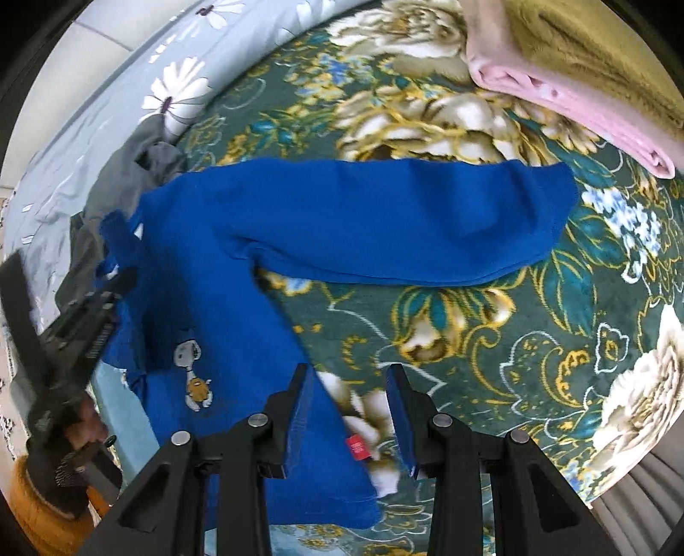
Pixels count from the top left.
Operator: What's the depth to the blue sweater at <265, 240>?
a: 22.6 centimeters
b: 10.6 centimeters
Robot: a
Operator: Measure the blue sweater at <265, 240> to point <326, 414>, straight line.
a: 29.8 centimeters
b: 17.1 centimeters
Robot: b
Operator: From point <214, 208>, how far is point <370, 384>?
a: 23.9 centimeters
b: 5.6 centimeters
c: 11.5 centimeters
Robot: a
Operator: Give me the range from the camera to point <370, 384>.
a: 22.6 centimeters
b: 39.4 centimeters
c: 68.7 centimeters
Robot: a
